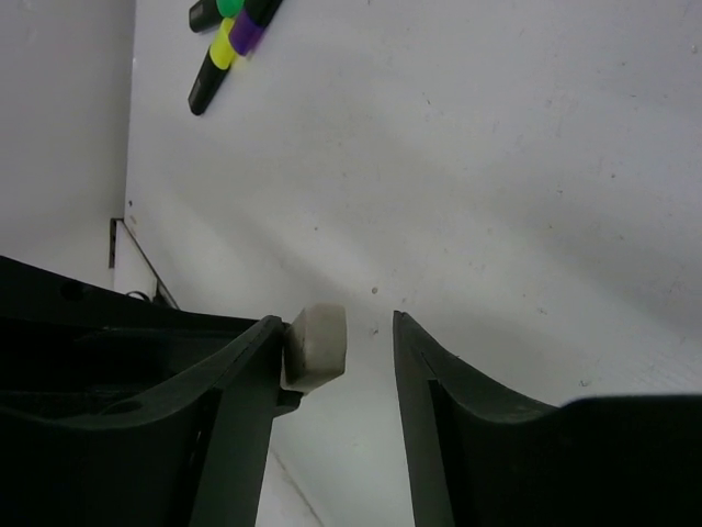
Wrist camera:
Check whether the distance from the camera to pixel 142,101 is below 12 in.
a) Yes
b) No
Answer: b
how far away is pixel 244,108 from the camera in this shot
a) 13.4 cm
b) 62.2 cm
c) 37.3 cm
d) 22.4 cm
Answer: c
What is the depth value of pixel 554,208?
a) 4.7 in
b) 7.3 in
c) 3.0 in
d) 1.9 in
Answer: b
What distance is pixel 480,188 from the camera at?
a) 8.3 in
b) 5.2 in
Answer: a
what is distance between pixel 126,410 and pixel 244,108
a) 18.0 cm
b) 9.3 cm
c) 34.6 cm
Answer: c
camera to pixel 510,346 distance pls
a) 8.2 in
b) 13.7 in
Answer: a
